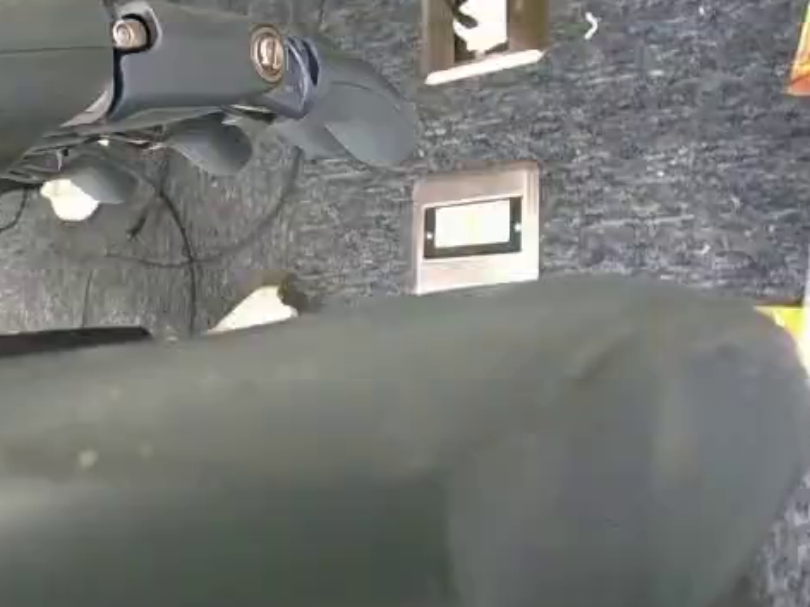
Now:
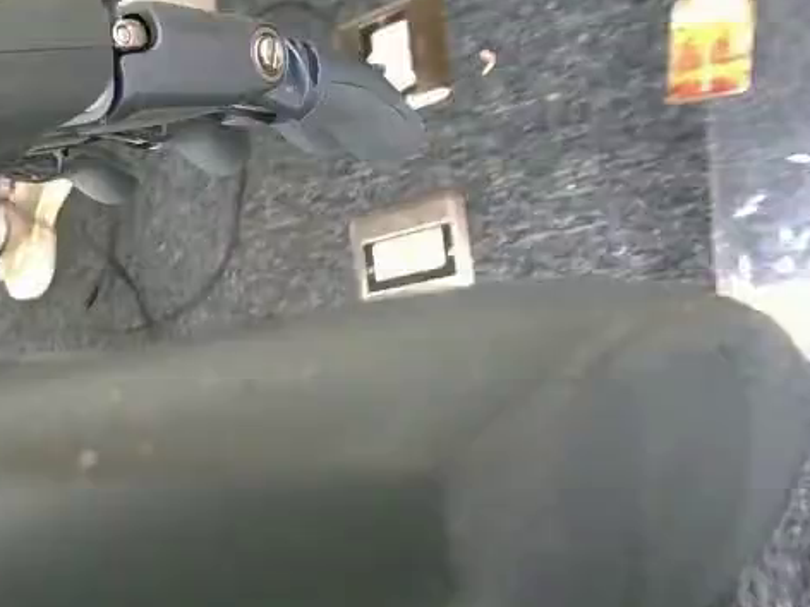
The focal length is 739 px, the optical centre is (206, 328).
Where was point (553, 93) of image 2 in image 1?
[658, 69]
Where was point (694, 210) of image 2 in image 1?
[794, 215]
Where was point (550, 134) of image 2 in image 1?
[646, 114]
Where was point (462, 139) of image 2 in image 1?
[548, 108]
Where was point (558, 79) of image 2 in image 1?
[666, 54]
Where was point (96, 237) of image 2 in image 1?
[148, 167]
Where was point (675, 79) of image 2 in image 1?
[800, 68]
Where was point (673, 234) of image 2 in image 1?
[766, 238]
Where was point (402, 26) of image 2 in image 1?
out of view
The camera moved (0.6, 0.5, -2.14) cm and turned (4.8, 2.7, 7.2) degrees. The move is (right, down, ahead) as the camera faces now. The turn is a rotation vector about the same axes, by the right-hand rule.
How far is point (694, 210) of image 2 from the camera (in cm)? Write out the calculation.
Same point in image 1: (794, 215)
Lens distortion: too large to triangulate
Depth by eye ≈ 59.4 cm
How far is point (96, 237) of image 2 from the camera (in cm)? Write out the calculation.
Same point in image 1: (148, 167)
Lens distortion: small
With the camera's turn undone = (148, 167) rotated by (-4.8, -2.7, -7.2) degrees = (98, 241)
Disparity in y = 241 − 237 = 4 px, too small to triangulate
Depth by eye ≈ 101.5 cm
